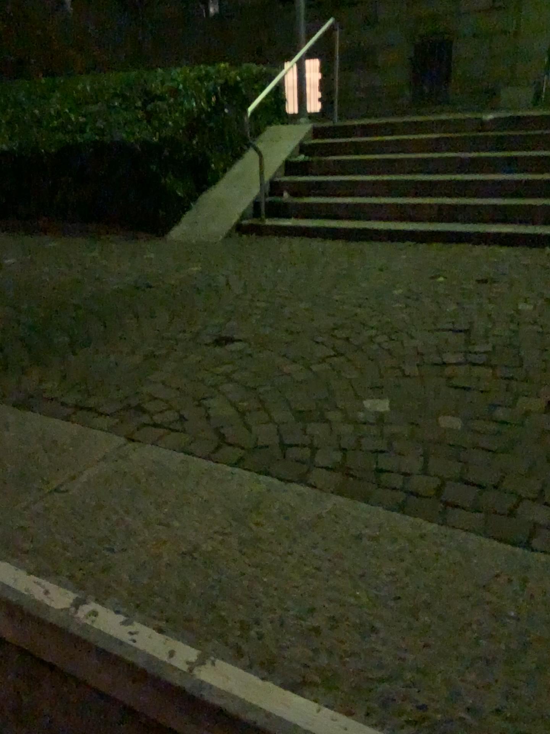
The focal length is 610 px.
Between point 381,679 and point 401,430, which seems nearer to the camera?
point 381,679

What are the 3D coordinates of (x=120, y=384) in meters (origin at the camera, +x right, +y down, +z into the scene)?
(-0.60, 0.10, 2.38)

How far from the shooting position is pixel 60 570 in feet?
4.52

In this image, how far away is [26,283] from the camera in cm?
396

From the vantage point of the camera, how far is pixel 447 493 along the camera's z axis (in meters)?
1.60

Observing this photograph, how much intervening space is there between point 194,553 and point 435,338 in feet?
5.39

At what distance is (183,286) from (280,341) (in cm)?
120

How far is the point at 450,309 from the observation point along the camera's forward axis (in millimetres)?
3027

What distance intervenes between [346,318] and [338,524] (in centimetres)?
164

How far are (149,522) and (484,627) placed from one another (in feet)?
2.66

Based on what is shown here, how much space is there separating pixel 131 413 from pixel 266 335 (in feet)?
2.91

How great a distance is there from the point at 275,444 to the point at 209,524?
1.42 feet

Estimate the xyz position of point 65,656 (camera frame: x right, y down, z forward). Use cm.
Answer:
(-43, 61, 125)

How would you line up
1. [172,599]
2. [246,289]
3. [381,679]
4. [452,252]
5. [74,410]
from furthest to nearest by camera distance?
[452,252]
[246,289]
[74,410]
[172,599]
[381,679]

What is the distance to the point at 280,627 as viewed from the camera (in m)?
1.19

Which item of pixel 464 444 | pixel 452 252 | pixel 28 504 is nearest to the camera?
pixel 28 504

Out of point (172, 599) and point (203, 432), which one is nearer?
point (172, 599)

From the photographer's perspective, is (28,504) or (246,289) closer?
(28,504)

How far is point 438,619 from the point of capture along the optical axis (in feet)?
3.91

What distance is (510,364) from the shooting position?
2371 mm

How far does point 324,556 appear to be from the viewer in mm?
1378

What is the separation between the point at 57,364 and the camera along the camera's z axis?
2.62 meters

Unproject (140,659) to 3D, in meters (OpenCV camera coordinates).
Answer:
(-0.25, 0.57, 1.14)
